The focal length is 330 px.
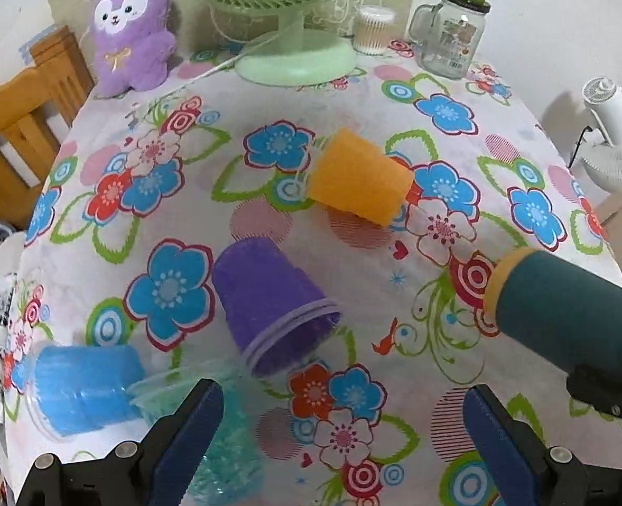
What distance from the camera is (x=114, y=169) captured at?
0.318 meters

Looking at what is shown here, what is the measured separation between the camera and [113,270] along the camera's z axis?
0.256m

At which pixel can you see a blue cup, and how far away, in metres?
[84,390], 0.153 metres

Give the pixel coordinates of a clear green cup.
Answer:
(222, 453)

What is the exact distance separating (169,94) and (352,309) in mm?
380

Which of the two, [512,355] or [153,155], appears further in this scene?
[153,155]

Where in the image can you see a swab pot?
[373, 30]

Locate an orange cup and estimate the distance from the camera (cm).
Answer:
(359, 178), 23.4 cm

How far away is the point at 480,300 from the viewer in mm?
243

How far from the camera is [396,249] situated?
0.265 metres

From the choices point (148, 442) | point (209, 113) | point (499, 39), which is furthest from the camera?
point (499, 39)

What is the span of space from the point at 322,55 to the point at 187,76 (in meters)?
0.196

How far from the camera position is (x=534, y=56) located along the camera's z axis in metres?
0.482

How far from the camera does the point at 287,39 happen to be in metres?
0.376

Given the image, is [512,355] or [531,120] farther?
[531,120]

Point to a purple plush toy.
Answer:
(132, 25)

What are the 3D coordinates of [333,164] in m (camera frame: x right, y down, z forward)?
(0.015, -0.065, 0.232)

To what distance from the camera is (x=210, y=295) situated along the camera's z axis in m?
0.246

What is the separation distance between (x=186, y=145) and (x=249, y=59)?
16.8cm

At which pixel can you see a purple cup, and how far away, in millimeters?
(280, 311), 168 millimeters

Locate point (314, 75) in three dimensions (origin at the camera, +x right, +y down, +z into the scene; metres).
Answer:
(-0.001, -0.234, 0.381)

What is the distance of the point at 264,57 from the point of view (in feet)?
1.268

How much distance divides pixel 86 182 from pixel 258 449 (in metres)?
0.341
